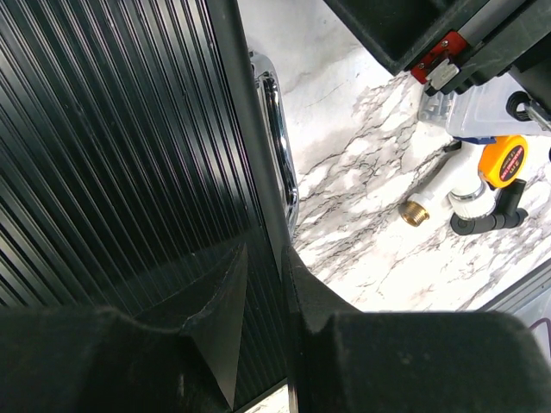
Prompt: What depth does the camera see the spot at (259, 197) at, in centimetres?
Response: 15.9 centimetres

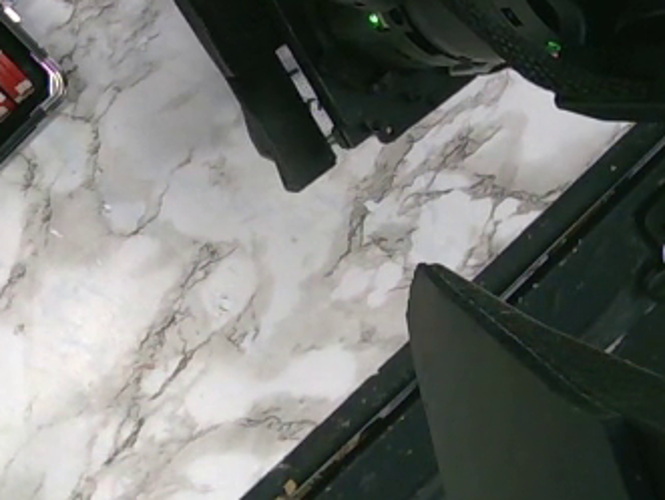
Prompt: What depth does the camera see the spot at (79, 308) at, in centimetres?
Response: 38.5 centimetres

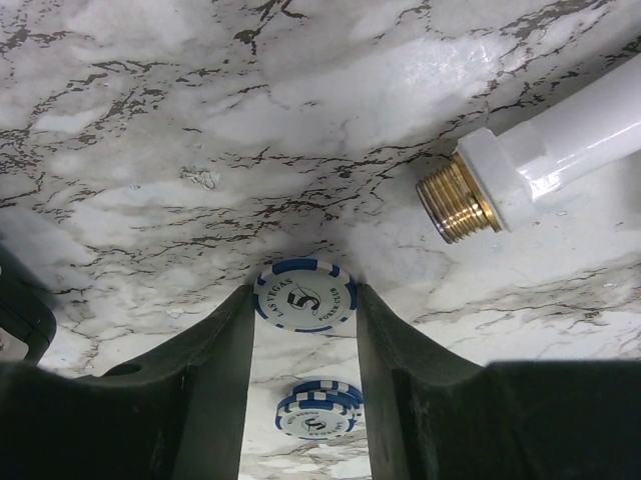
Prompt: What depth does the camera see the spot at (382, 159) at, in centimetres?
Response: 11.3 centimetres

